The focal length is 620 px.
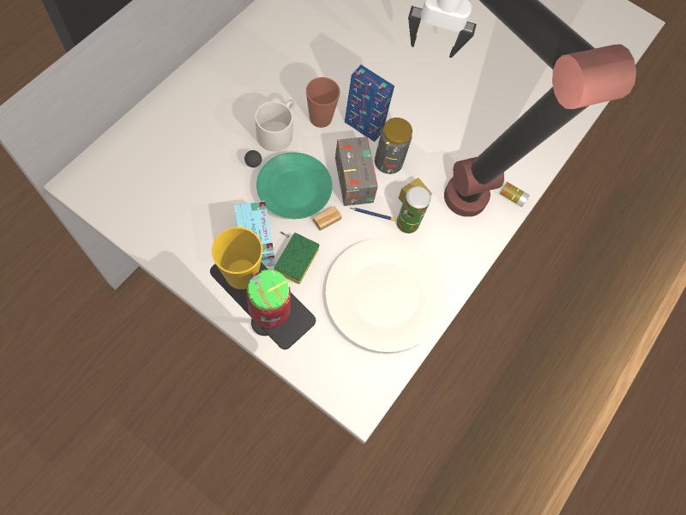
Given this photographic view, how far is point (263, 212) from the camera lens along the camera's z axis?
132.3 cm

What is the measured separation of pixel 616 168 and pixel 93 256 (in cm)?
185.6

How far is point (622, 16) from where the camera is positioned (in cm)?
172.7

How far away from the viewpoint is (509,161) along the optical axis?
3.906 ft

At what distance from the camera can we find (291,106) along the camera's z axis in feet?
4.837

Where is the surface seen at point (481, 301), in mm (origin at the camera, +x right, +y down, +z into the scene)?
(464, 148, 2088)

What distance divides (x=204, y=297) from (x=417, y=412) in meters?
0.896

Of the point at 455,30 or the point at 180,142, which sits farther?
the point at 180,142

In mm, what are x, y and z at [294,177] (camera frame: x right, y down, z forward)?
(-112, -186, 1443)

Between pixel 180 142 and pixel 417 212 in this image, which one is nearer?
pixel 417 212

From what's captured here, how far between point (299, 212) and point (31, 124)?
22.48 inches

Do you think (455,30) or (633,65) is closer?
(633,65)

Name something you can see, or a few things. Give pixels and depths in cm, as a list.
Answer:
- plate (385, 294): 135.2 cm
- box (356, 171): 137.6 cm
- block (327, 218): 139.6 cm
- sponge (297, 257): 134.4 cm

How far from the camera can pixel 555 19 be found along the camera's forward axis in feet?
3.121

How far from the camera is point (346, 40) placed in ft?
5.293

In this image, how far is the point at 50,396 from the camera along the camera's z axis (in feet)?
6.089

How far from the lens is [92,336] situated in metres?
1.935

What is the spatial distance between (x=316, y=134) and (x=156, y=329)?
87.2 centimetres
